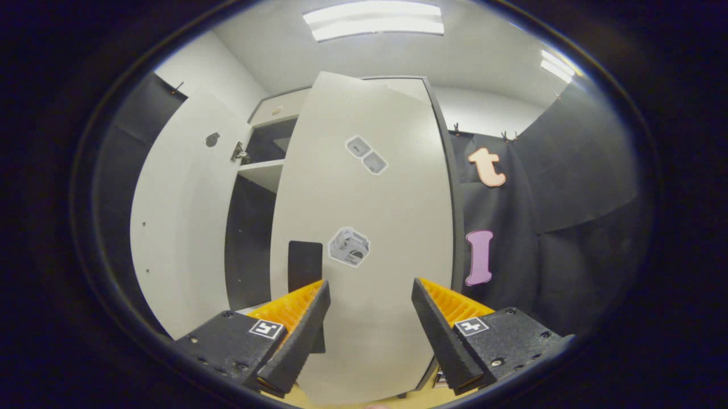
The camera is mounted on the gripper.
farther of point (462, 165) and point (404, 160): point (462, 165)
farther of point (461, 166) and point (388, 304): point (461, 166)
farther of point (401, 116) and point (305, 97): point (305, 97)
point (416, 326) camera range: 23 centimeters
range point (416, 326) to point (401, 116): 44 centimeters
